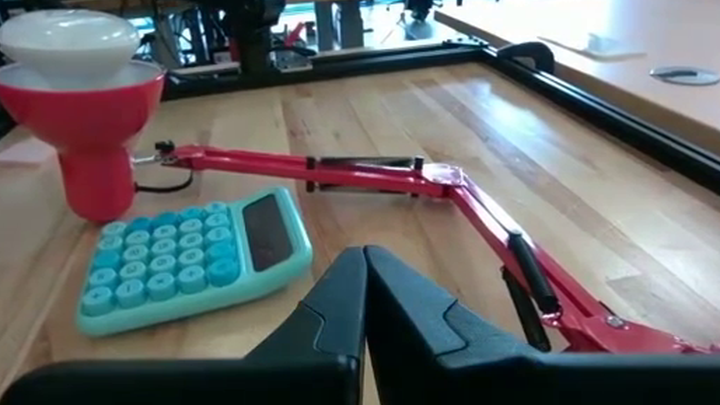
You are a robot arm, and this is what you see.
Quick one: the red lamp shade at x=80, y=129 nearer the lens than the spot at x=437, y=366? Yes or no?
No.
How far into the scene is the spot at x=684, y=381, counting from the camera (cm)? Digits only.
3.7
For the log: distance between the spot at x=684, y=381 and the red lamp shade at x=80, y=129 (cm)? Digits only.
35.9
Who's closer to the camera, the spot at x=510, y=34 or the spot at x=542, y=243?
spot at x=542, y=243
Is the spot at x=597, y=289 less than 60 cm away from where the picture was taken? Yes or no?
Yes.
